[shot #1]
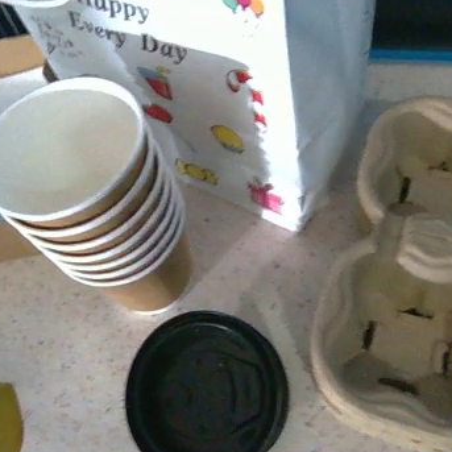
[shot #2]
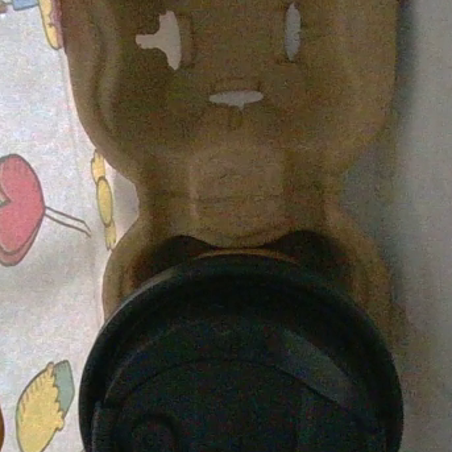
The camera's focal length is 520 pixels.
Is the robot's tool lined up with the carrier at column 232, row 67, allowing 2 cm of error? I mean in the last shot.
no
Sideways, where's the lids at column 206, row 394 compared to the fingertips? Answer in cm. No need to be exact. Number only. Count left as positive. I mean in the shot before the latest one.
2
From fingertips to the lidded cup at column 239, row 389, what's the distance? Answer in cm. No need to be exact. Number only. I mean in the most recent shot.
3
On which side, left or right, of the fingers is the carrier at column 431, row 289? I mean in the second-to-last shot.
right
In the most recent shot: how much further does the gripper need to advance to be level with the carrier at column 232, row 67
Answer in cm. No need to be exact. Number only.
13
